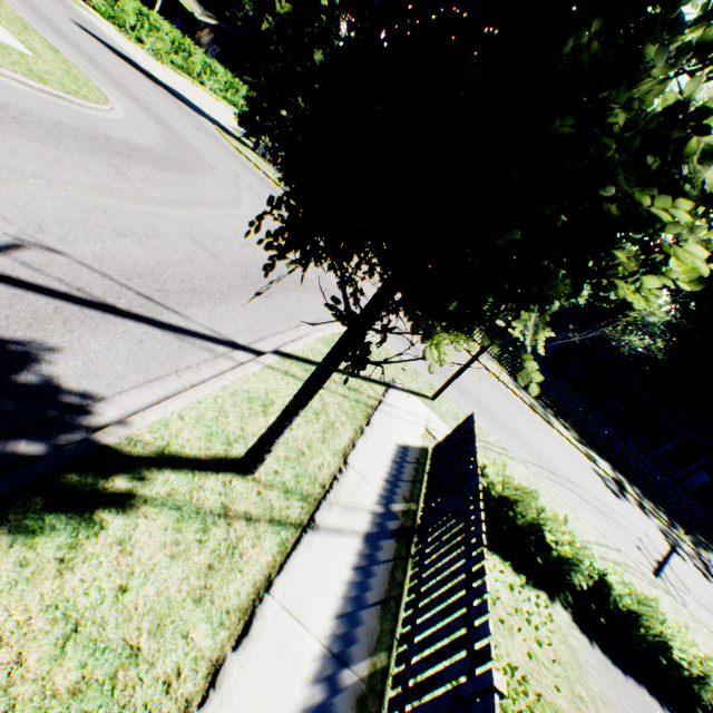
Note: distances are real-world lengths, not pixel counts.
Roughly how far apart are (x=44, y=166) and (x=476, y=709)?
921cm

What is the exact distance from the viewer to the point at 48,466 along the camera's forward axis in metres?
2.82

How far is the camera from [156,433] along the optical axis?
3.63 m

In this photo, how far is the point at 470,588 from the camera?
11.1ft

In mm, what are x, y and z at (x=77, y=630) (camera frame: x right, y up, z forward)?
(-1769, -1734, 2260)

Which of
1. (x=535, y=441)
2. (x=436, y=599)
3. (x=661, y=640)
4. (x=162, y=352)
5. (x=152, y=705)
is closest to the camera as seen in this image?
(x=152, y=705)

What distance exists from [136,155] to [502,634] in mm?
12760

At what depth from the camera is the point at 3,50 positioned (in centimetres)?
860

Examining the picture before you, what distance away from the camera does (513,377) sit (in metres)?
22.2

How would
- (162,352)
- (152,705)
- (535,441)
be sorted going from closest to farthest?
(152,705) < (162,352) < (535,441)

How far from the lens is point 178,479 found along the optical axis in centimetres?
342

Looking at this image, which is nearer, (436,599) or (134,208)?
(436,599)

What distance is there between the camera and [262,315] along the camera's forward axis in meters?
7.26

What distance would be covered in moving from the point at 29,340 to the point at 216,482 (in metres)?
2.39

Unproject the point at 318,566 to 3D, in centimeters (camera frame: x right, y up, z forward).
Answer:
(-40, -218, 370)

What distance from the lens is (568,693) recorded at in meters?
4.82

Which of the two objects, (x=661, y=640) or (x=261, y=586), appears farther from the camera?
(x=661, y=640)

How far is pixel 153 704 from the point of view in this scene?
2230 mm

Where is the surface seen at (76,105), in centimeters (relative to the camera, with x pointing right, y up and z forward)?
(-727, 652, 925)

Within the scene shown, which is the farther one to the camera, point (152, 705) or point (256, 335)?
point (256, 335)

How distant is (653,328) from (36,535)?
86944 mm

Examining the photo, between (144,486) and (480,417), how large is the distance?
10565mm

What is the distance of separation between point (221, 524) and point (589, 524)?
1128cm
